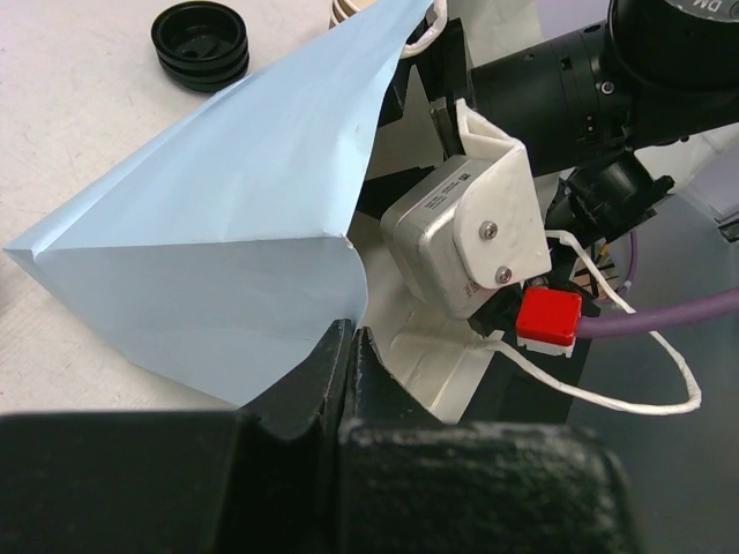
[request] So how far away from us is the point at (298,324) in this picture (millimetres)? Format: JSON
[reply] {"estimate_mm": 169}
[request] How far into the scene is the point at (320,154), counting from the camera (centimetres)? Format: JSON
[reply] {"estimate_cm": 14.2}
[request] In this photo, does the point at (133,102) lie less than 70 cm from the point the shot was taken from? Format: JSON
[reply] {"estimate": true}
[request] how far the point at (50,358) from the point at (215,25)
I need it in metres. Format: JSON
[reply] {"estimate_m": 0.355}
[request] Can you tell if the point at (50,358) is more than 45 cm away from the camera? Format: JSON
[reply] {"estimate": false}
